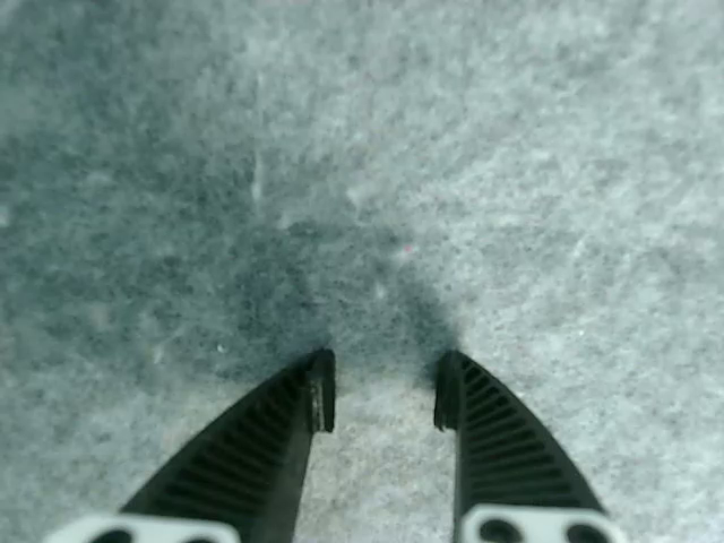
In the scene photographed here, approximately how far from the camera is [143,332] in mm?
118

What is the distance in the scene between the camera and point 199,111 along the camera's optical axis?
10.8 cm

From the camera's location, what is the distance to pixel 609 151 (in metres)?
0.109

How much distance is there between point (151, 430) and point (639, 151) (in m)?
0.128

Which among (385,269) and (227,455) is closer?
(227,455)

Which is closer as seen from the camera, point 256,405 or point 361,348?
point 256,405

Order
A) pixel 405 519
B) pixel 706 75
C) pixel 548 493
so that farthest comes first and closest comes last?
pixel 405 519
pixel 706 75
pixel 548 493

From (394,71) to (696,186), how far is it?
70 mm

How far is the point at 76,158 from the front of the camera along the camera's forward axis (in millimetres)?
111

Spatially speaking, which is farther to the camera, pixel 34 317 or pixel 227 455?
pixel 34 317

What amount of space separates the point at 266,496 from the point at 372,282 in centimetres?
5.0

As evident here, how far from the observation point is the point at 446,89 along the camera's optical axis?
107mm

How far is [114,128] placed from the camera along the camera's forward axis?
0.358 ft

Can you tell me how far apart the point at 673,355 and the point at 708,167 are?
0.141ft

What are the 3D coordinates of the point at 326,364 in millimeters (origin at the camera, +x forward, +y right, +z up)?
(110, -10, -20)

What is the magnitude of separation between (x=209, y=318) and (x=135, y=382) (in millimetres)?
24

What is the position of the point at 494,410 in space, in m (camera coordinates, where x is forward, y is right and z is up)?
(0.100, 0.024, -0.027)

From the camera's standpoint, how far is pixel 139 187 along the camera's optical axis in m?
0.112

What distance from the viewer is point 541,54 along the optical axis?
105mm

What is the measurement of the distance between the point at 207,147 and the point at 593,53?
0.083 meters

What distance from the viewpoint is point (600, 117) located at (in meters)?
0.108

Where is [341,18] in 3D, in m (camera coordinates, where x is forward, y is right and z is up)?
(0.104, -0.006, 0.052)

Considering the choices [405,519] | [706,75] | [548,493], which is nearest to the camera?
[548,493]
